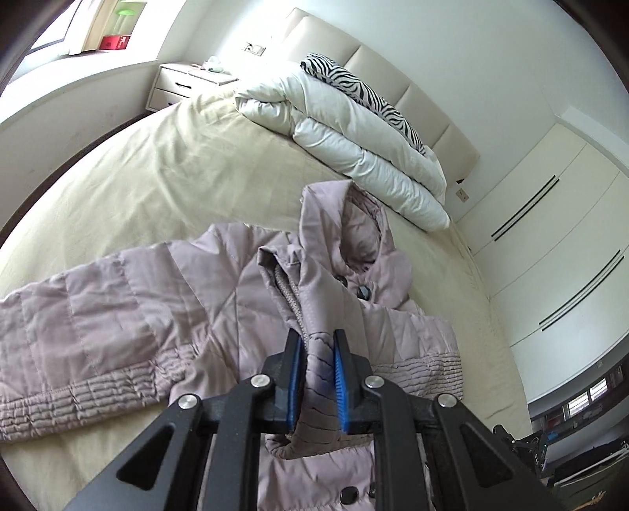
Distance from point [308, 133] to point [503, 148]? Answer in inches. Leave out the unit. 77.3
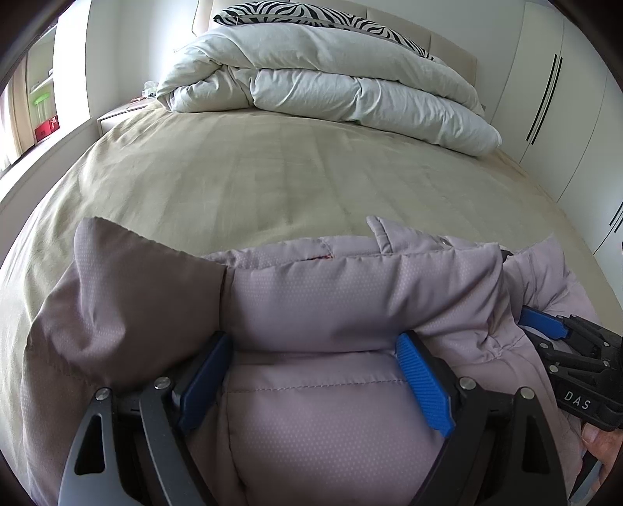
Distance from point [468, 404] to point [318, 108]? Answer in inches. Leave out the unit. 22.5
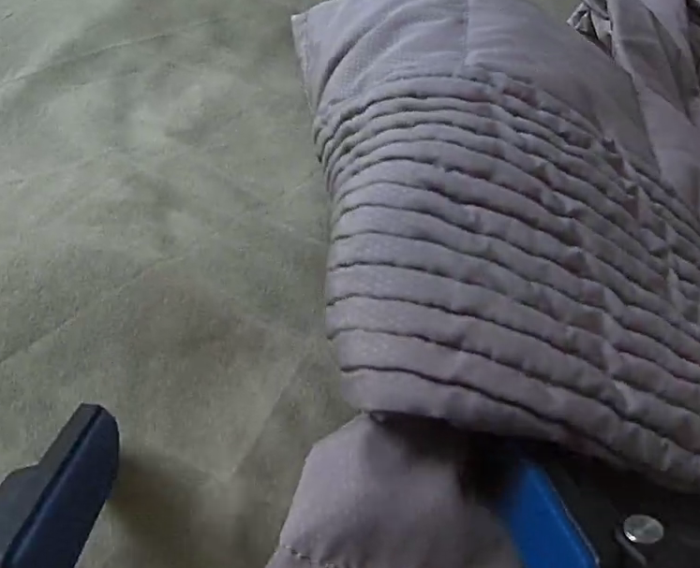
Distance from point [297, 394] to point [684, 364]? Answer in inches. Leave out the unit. 3.6
